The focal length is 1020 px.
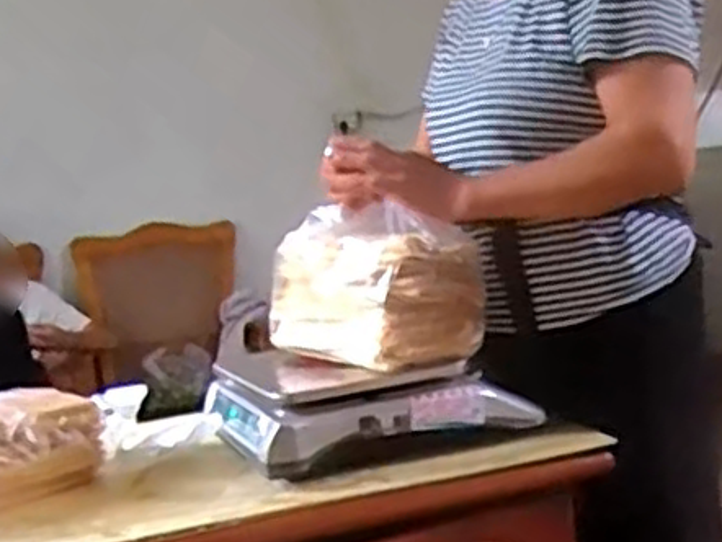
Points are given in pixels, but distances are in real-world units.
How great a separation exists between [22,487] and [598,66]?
0.809m

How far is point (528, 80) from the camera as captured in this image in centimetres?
121.0

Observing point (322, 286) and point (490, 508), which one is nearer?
point (490, 508)

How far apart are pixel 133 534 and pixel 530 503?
0.431 metres

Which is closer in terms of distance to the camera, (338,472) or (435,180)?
(338,472)

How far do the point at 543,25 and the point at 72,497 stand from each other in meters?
0.794

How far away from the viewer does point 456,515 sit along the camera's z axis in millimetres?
1116

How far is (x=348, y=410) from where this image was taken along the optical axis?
1.138 m

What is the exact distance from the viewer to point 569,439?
3.807 ft

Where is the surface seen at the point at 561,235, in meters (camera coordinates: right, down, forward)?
(0.236, -0.041, 1.200)

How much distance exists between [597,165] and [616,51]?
12.8 cm

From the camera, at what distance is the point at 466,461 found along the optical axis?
1.129 meters

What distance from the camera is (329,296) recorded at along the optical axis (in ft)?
4.023

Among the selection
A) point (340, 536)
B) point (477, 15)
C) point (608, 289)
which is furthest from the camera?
point (477, 15)

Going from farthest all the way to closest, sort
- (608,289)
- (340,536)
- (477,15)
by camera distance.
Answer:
(477,15) → (608,289) → (340,536)

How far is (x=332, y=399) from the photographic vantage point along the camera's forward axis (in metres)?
1.148

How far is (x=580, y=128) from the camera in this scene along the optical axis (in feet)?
3.886

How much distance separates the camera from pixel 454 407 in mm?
1162

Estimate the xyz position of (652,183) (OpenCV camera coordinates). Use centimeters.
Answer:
(32.7, -9.8, 114.3)

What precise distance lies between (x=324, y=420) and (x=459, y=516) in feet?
0.600

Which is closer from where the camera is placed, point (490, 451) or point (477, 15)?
point (490, 451)

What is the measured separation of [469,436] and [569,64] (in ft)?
1.455

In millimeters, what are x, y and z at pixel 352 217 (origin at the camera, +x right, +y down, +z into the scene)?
(-11, -64, 1242)
